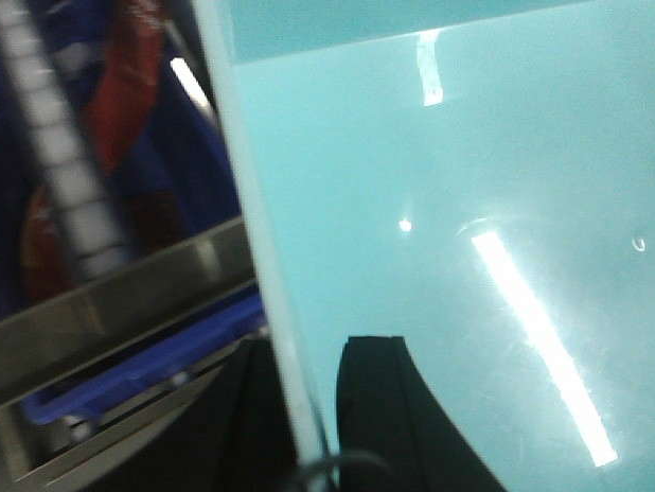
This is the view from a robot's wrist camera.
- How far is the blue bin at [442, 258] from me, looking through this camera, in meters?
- 0.21 meters.
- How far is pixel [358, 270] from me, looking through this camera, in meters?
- 0.20 meters.
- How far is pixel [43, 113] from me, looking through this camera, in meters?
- 0.38 meters.
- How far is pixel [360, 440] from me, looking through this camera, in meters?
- 0.08 meters.
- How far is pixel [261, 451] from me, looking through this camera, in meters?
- 0.08 meters.
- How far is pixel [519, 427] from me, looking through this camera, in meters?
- 0.19 meters.
